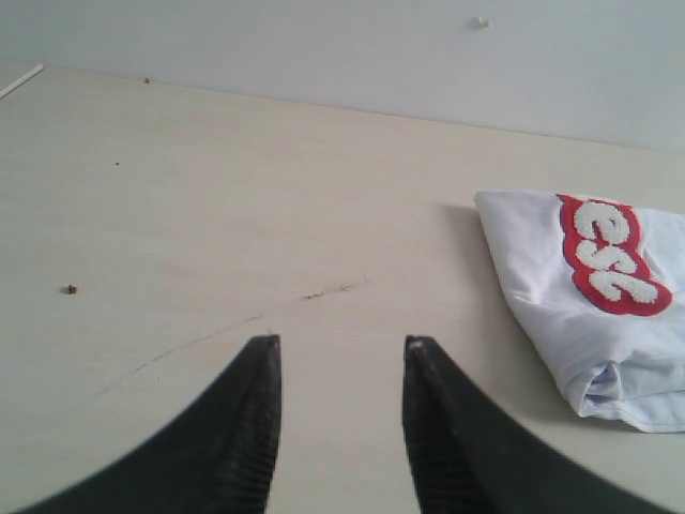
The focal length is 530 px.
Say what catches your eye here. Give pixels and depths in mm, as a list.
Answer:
- logo (610, 256): 434 mm
- T-shirt (599, 311): 381 mm

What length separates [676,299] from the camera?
395mm

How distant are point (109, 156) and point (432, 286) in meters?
0.323

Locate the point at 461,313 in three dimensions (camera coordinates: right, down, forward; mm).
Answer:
(89, 59, 387)

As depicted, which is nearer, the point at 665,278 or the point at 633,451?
the point at 633,451

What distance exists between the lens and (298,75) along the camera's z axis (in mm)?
645

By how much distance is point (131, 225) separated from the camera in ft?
1.378

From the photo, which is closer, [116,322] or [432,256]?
[116,322]

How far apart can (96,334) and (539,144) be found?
550mm

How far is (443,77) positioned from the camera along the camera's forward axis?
646mm

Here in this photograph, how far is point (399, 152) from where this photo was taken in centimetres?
59.1

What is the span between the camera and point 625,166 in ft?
2.099

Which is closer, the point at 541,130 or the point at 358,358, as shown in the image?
the point at 358,358

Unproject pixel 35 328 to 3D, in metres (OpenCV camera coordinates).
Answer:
(-0.187, 0.058, 0.326)

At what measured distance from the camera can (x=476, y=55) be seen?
62.8 cm

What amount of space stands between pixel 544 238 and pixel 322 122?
0.991 ft

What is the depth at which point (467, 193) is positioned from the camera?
1.762ft

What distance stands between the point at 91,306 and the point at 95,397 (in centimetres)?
7.3
